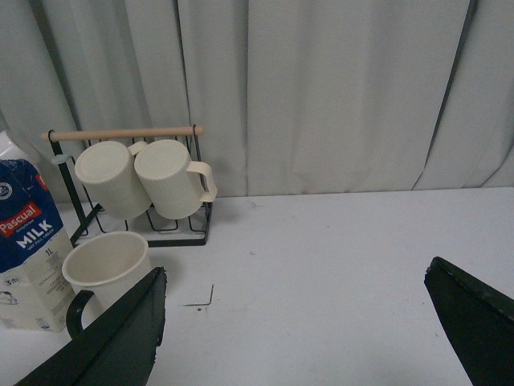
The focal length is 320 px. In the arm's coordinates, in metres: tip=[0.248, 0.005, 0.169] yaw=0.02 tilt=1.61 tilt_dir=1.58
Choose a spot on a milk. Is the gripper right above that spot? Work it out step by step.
Milk: pixel (28, 241)
Going straight down, the gripper lands: below the image
Error right in the image ≈ -0.252 m
Error up in the image ≈ 0.195 m
Image right, in the arm's axes = (cos(yaw), sin(yaw)) = (cos(0.02), sin(0.02)) = (1.000, 0.020)
Image up, in the arm's axes = (-sin(yaw), cos(yaw)) = (-0.020, 1.000)
Move = error right × image right + error up × image up = -0.252 × (1.000, 0.020) + 0.195 × (-0.020, 1.000) = (-0.256, 0.190) m
Goal = tip + move = (0.248, 0.005) + (-0.256, 0.190) = (-0.008, 0.195) m
Length of the move = √((-0.256)² + 0.190²) = 0.319 m
Lined up (within 0.02 m)? 0.319 ≥ 0.02, so no
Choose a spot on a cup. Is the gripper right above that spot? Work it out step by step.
Cup: pixel (104, 269)
Going straight down, the gripper lands: below the image
Error right in the image ≈ -0.212 m
Error up in the image ≈ 0.243 m
Image right, in the arm's axes = (cos(yaw), sin(yaw)) = (cos(0.02), sin(0.02)) = (1.000, 0.020)
Image up, in the arm's axes = (-sin(yaw), cos(yaw)) = (-0.020, 1.000)
Move = error right × image right + error up × image up = -0.212 × (1.000, 0.020) + 0.243 × (-0.020, 1.000) = (-0.217, 0.239) m
Goal = tip + move = (0.248, 0.005) + (-0.217, 0.239) = (0.031, 0.244) m
Length of the move = √((-0.217)² + 0.239²) = 0.323 m
Lined up (within 0.02 m)? 0.323 ≥ 0.02, so no
